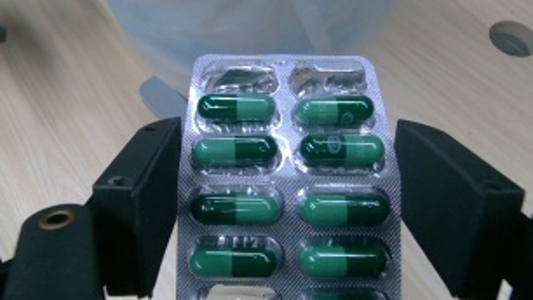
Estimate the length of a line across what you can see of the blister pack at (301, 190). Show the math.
True span: about 4.8 cm
Opposite edges: (180, 190), (399, 190)
Span in the image = 399 - 180 = 219 px
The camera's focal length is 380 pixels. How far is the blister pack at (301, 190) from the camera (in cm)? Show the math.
Distance = focal length * true span / span in the image = 380 * 4.8 / 219 = 8.3 cm
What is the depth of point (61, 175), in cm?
34.6
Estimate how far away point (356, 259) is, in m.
0.08
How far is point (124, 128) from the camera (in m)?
0.37
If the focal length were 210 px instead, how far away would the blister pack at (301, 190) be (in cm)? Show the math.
Distance = focal length * true span / span in the image = 210 * 4.8 / 219 = 4.6 cm
